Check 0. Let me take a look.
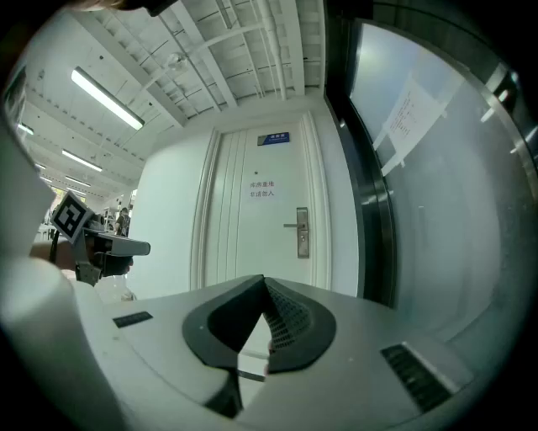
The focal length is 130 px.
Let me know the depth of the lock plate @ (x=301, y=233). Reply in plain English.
It's roughly 83.2 cm from the lens.
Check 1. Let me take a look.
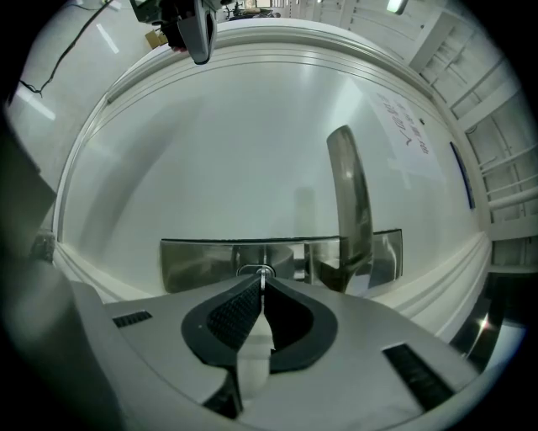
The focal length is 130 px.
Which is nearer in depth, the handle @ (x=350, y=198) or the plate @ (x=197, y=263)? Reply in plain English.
The handle sits closer.
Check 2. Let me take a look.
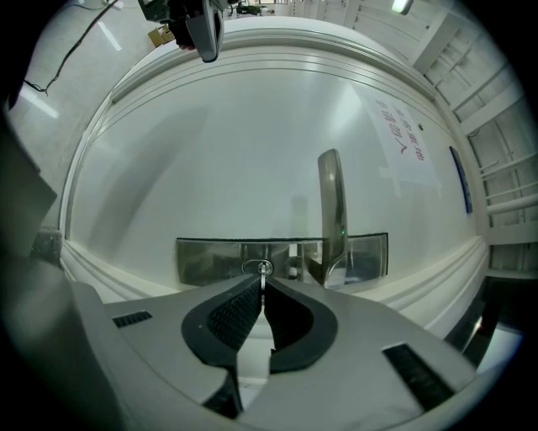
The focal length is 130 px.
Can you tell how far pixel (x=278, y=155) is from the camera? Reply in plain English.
Somewhere near 18.4 cm.
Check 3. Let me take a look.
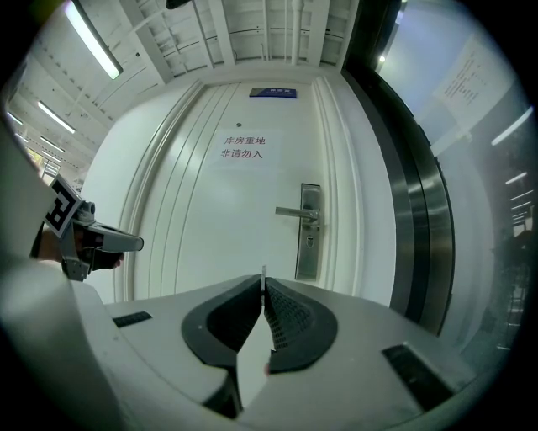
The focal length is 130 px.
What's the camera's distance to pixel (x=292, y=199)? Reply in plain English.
The depth is 45.1 cm.
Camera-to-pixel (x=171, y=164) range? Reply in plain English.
Somewhere near 51.3 cm.
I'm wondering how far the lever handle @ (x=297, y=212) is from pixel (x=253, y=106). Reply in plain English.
Looks like 67.0 cm.
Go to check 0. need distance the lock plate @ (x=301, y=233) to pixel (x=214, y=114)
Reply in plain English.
That's roughly 173.1 cm.
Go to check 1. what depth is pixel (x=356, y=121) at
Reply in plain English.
Depth: 16.9 cm.
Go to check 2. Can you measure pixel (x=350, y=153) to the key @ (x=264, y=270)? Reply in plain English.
roughly 23.4 cm
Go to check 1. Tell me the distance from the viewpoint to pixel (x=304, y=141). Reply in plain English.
Around 16.0 cm.
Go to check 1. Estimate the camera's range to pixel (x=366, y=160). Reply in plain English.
It's 15.6 cm away.
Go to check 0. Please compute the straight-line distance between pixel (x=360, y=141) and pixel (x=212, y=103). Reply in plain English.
Somewhere around 168.4 cm.
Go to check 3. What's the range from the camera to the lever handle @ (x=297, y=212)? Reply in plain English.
Approximately 36.7 cm.
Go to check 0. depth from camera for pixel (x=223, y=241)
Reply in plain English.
Roughly 92.3 cm from the viewpoint.
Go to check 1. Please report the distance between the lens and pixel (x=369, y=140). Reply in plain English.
Roughly 16.3 cm from the viewpoint.
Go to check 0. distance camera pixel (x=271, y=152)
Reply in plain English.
Its depth is about 102.9 cm.
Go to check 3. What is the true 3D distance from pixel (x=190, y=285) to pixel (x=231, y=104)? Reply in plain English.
Best guess: 95.3 cm.
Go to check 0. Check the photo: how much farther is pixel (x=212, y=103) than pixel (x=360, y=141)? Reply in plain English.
It's 42.5 cm deeper.
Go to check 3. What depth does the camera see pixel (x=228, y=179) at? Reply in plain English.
The camera is 47.7 cm from pixel (x=228, y=179).
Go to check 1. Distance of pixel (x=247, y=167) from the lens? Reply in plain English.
I'd say 15.3 cm.
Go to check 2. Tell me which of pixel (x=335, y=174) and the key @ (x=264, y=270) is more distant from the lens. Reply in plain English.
The key @ (x=264, y=270) is the farther one.
